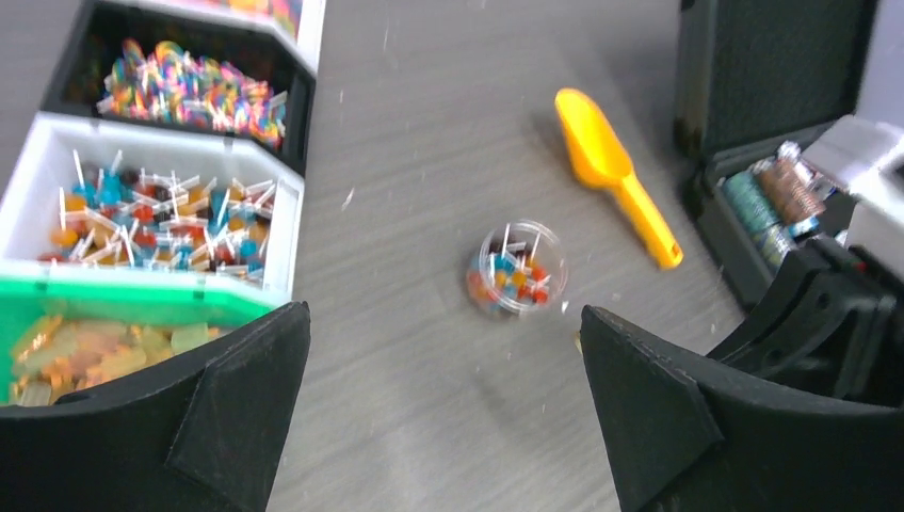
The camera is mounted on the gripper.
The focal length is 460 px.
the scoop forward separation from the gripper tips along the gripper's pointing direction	323 mm
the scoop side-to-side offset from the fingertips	right 166 mm
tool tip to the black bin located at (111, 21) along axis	310 mm
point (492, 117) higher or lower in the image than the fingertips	higher
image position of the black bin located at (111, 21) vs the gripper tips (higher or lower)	higher
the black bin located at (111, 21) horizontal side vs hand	left
